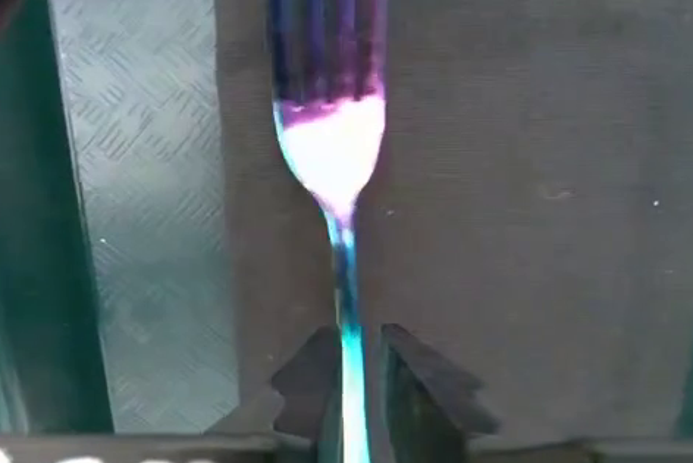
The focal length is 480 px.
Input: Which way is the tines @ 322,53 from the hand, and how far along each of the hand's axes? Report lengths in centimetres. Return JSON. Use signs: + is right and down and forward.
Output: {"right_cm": -1.0, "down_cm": -6.3, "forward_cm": 1.7}
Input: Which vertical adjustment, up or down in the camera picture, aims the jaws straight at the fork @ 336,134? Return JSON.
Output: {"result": "up"}
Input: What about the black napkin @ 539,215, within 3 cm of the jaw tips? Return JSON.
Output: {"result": false}
